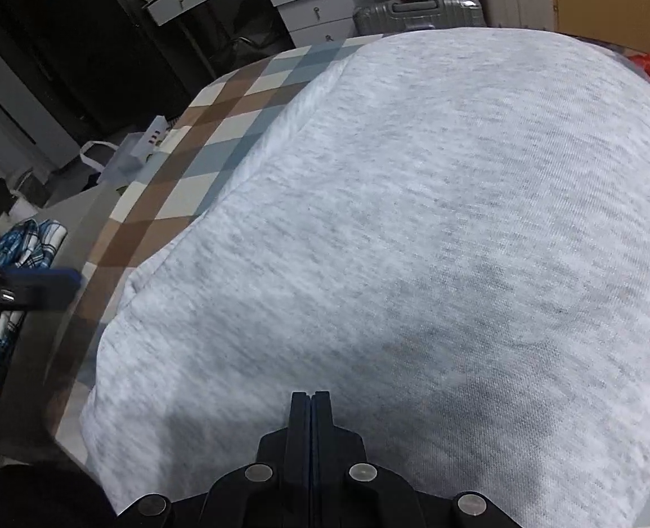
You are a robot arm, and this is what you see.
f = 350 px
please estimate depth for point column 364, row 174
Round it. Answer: About 14 centimeters
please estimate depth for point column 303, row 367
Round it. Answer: About 12 centimeters
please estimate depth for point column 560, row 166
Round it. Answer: About 11 centimeters
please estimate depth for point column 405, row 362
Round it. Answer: About 11 centimeters
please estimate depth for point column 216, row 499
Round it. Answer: About 6 centimeters
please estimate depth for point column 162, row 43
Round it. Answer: About 131 centimeters
